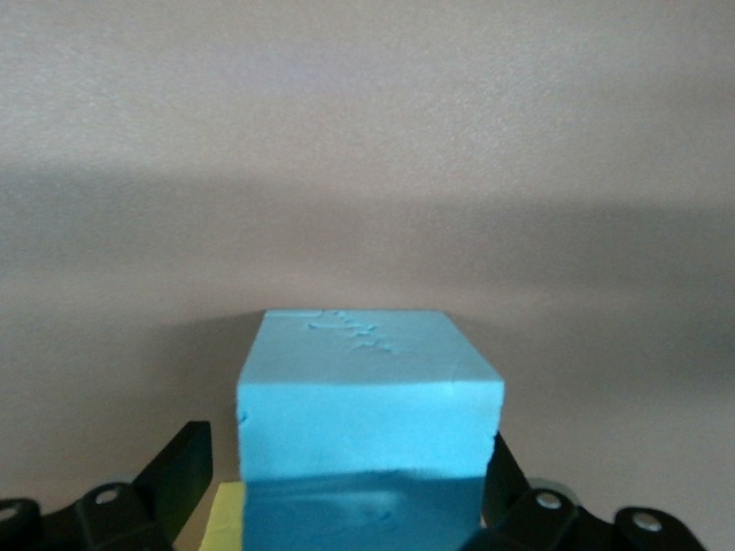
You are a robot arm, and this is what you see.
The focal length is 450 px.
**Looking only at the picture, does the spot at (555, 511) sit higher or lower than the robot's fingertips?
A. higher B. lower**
B. lower

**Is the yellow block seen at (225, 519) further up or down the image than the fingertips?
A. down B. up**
A. down

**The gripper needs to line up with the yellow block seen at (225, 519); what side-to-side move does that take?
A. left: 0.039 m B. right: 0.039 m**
A. left: 0.039 m

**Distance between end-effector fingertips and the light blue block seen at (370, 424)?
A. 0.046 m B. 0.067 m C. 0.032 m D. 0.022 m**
B. 0.067 m

